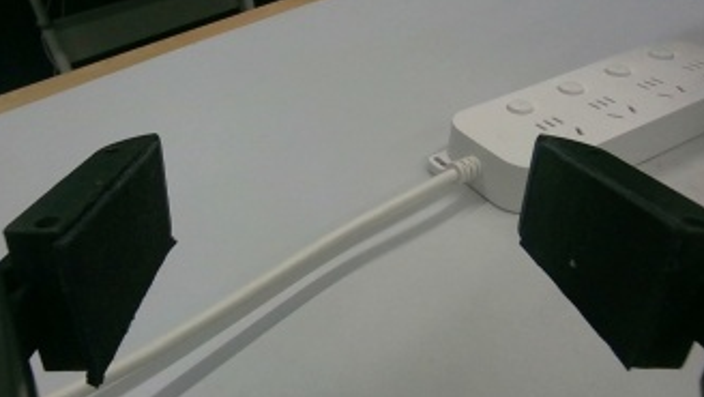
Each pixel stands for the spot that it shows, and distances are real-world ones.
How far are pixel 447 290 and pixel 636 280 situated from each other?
14.0 centimetres

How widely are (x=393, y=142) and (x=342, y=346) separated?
0.160 metres

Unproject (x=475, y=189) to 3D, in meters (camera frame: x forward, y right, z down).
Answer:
(0.269, 0.069, -0.005)

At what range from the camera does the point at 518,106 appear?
281 millimetres

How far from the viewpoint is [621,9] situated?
19.57 inches

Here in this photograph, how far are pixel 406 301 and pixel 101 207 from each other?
16.0 centimetres

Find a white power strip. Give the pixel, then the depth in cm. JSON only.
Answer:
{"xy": [610, 110], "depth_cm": 27.6}

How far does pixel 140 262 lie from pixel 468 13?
504 mm

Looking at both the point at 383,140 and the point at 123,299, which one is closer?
the point at 123,299

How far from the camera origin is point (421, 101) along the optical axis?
1.185ft

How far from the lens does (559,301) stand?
0.212m

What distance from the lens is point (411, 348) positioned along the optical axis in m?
0.195

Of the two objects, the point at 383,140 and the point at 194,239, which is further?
the point at 383,140

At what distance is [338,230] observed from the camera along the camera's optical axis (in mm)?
227

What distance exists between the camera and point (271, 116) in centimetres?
35.3

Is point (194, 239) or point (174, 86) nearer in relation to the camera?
point (194, 239)

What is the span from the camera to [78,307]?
0.069m

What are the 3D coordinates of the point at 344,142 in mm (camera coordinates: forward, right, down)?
(320, -6, -39)
